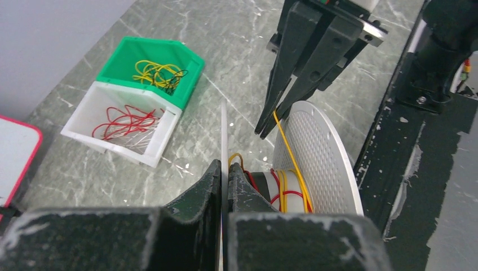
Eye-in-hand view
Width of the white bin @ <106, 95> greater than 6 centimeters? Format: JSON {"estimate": true}
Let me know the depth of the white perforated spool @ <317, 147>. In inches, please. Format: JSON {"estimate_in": 6.6}
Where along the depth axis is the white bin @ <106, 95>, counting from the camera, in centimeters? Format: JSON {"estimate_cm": 49.5}
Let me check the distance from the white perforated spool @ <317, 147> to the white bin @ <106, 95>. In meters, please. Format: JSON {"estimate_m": 0.469}
